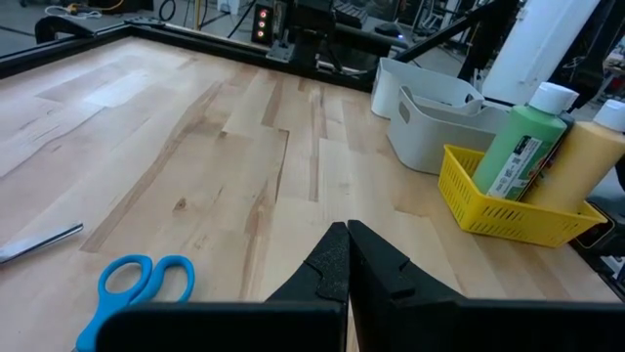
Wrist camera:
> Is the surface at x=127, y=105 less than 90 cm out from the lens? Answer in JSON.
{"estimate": true}
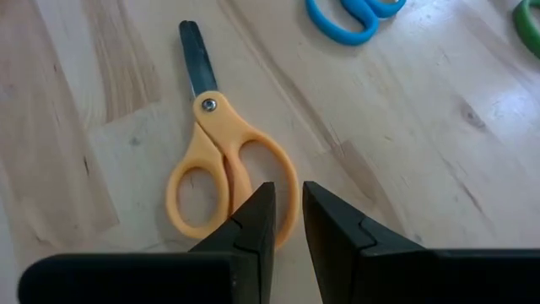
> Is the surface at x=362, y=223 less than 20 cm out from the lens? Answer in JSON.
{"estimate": true}
